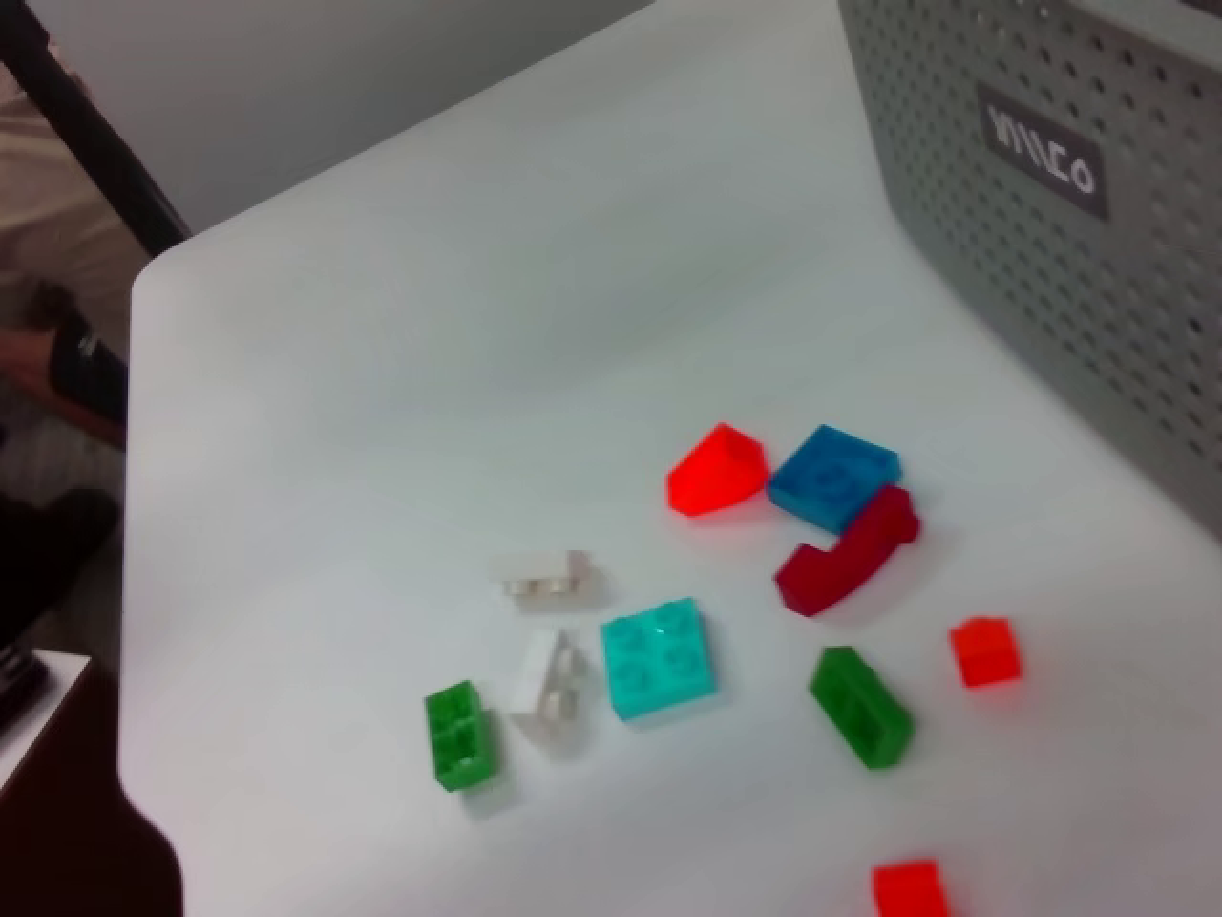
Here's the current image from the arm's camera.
1. When carrying the blue block at pixel 833,476 past obstacles, does the arm need more clearance than with the bright red block at pixel 986,648?
Options: yes | no
yes
2. A slot cut to match the width of the blue block at pixel 833,476 is used for the bright red block at pixel 986,648. Is the slot too wide or too narrow for it?
Options: too wide | too narrow
too wide
3. Should a planner that only sees the right half of the picture be able to grasp the blue block at pixel 833,476?
Options: yes | no
yes
4. If the photo were flipped upside down, which of the blue block at pixel 833,476 or the bright red block at pixel 986,648 would end up nearer the top edge?
Options: the blue block | the bright red block
the bright red block
